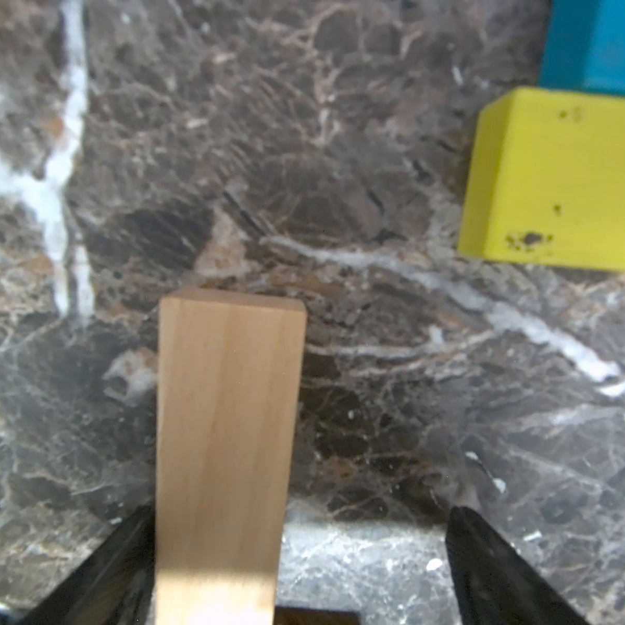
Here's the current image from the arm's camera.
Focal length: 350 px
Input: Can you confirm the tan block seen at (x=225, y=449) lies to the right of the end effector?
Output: No
